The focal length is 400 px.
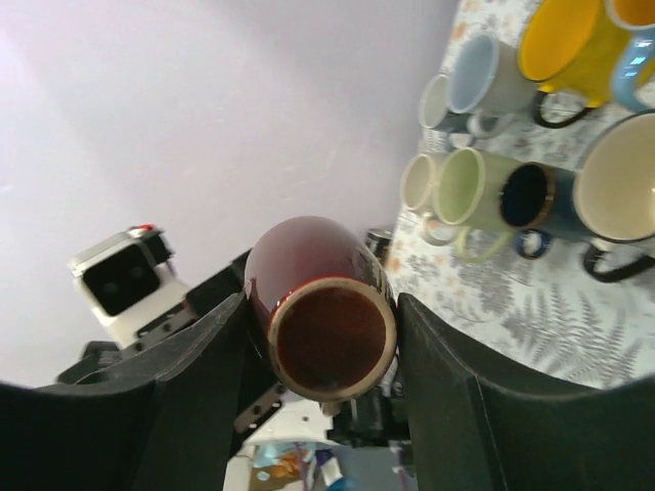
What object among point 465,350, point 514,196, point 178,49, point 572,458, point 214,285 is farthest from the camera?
point 178,49

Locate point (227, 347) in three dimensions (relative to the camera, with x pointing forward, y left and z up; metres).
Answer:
(0.110, 0.027, -0.027)

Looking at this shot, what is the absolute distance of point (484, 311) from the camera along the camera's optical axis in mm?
509

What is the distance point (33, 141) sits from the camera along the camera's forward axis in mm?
635

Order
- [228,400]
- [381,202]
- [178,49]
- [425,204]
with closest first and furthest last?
1. [228,400]
2. [425,204]
3. [178,49]
4. [381,202]

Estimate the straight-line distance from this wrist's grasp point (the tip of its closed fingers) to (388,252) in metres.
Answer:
0.65

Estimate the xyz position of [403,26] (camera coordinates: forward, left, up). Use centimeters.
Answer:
(70.0, -13.3, 39.3)

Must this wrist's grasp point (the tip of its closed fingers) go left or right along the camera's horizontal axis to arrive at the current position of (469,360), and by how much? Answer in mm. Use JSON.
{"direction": "right", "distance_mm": 31}

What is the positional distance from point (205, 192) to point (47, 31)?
32.4 cm

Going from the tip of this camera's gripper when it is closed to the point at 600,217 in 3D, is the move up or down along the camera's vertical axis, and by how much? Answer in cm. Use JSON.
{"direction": "up", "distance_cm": 4.3}

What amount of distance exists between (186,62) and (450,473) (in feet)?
2.32

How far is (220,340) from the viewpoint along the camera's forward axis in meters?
0.10

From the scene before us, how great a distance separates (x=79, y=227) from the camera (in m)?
0.69

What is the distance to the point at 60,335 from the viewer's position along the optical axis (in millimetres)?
747

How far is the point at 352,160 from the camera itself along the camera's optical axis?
761 millimetres

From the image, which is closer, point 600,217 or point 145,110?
point 600,217

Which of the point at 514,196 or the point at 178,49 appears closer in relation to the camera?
the point at 514,196

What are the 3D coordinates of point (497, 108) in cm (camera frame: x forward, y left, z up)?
(43.6, -18.5, 15.4)

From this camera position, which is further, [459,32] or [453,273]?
[459,32]

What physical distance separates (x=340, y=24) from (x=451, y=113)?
30.8 centimetres

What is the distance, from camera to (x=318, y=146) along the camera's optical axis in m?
0.74

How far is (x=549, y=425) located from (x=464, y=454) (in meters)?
0.03

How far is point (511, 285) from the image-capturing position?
0.47m

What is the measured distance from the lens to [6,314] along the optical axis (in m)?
0.71

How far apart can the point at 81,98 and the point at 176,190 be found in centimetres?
19.9

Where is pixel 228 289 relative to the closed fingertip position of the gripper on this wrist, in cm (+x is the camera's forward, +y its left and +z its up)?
(12.8, 6.7, -0.8)

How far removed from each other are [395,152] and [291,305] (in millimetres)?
698
